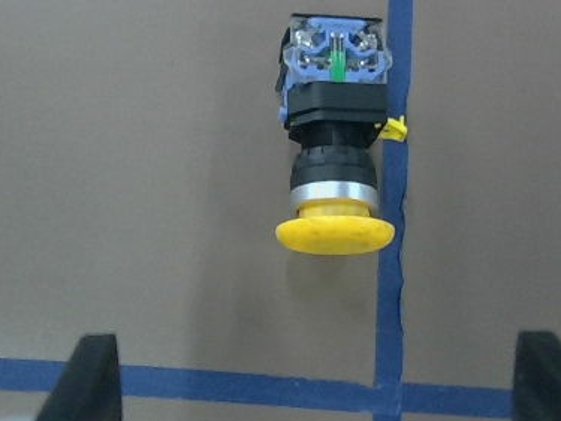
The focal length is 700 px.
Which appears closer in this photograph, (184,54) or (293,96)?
(293,96)

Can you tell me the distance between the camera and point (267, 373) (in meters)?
0.238

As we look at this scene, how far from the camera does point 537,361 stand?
13.5 cm

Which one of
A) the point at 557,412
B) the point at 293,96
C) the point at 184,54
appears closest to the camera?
the point at 557,412

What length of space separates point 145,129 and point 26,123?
42mm

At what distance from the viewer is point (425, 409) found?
0.242 meters

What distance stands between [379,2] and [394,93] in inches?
1.48

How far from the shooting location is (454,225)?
256 mm

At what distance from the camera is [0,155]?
0.241 meters

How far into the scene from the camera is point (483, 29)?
0.894 feet

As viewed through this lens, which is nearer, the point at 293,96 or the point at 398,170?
the point at 293,96

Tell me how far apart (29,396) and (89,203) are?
6.6cm

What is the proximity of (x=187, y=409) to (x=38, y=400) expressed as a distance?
0.049 m

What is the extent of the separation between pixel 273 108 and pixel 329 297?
0.072 meters

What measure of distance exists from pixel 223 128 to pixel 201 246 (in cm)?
4.4

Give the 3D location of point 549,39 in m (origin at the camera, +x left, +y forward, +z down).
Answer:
(-0.106, 0.275, -0.067)

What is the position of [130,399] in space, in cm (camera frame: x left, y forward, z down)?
(4.9, 23.1, 6.2)

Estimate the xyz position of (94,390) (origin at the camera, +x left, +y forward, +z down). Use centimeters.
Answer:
(3.4, 12.8, 3.3)

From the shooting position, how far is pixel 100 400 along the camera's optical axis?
0.132 meters

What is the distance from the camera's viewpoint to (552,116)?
0.269 m

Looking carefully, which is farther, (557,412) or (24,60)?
(24,60)

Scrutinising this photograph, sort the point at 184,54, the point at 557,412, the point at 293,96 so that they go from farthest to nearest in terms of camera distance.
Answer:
the point at 184,54 > the point at 293,96 > the point at 557,412

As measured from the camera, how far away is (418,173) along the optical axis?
259mm
